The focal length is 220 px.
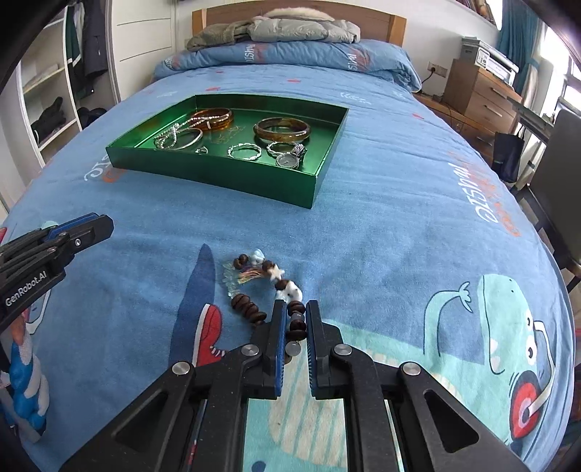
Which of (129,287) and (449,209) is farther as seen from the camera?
(449,209)

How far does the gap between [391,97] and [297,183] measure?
27.38 inches

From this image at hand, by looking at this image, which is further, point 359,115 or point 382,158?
point 359,115

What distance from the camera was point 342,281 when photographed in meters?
0.151

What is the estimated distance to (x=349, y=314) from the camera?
13.7cm

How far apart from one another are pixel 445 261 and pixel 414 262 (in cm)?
3.6

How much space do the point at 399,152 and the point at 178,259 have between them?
1.029 ft

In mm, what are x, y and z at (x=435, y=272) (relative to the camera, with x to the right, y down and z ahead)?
(114, 20, 158)

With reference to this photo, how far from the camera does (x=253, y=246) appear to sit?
0.534 feet

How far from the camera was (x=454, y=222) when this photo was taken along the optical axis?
0.197 metres

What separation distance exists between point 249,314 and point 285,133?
21.5cm

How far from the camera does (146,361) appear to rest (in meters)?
0.107

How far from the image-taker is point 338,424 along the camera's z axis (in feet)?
0.319

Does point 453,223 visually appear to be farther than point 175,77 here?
No

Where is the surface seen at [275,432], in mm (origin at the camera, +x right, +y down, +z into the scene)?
(-11, 104, 94)

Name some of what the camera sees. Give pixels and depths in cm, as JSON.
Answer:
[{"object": "watch", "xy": [289, 158], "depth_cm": 21.6}]

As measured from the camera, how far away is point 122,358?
105 mm

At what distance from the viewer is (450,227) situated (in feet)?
0.627
